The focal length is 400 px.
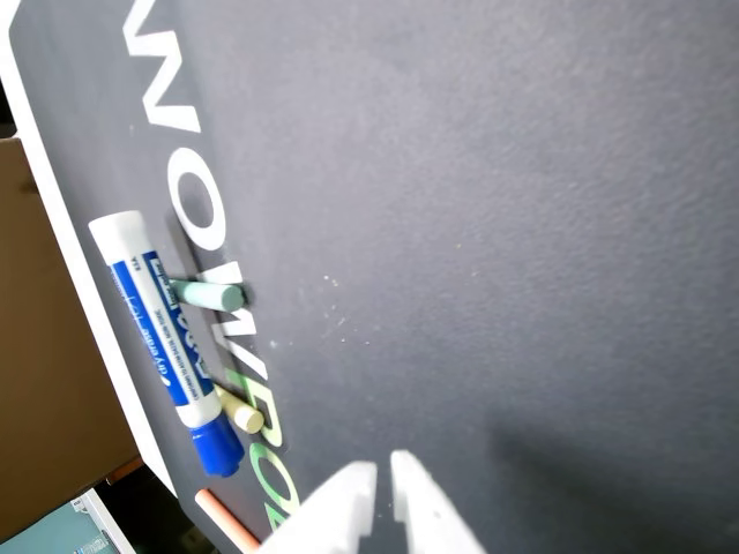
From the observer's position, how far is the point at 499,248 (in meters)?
0.08

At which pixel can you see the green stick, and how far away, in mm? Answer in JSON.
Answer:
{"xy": [214, 296], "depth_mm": 148}

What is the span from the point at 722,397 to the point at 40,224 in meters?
0.52

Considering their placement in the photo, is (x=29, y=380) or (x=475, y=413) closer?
(x=475, y=413)

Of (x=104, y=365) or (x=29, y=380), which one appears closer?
(x=29, y=380)

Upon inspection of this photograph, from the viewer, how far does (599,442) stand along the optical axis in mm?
77

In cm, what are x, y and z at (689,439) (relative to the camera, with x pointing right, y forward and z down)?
(5.3, 6.6, 2.6)

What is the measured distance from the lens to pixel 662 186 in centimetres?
5.7

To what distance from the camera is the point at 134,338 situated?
27.6 centimetres

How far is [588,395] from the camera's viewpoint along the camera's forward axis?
2.96 inches

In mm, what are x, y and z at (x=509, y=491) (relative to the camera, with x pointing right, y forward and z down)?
(34, 96, 50)

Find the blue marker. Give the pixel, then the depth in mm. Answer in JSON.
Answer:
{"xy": [163, 335], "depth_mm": 161}

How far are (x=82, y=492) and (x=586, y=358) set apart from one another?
59.4cm

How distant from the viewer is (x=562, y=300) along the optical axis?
2.85 inches

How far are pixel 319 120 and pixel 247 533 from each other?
0.26 metres

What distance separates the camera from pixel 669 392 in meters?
0.07

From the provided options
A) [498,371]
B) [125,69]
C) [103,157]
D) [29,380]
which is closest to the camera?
[498,371]

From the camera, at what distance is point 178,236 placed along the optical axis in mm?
173

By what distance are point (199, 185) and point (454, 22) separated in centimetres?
10.8
